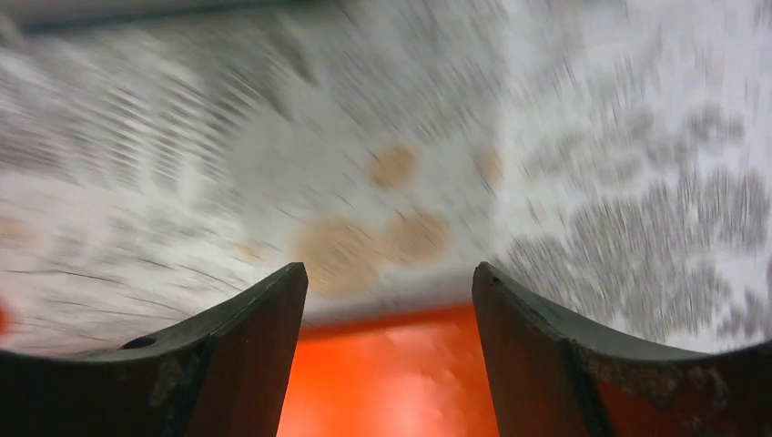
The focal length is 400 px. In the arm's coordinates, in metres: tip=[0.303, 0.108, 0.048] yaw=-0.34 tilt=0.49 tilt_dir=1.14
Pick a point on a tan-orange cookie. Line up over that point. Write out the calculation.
Tan-orange cookie: at (333, 246)
Where the gripper would land: (383, 223)
Gap right in the image ≈ -0.026 m
Gap up in the image ≈ -0.011 m
Image right, in the arm's axes = (cos(yaw), sin(yaw)) = (cos(-0.34), sin(-0.34)) = (0.943, -0.333)
Image up, in the arm's axes = (-sin(yaw), cos(yaw)) = (0.333, 0.943)
Move = gap right * image right + gap up * image up = -0.026 * (0.943, -0.333) + (-0.011) * (0.333, 0.943) = (-0.028, -0.002) m
Goal = tip + move = (0.303, 0.108) + (-0.028, -0.002) = (0.275, 0.106) m
Length of the move = sqrt((-0.028)^2 + (-0.002)^2) = 0.028 m
Lined up before moving (within 0.02 m)? 0.028 >= 0.02, so no
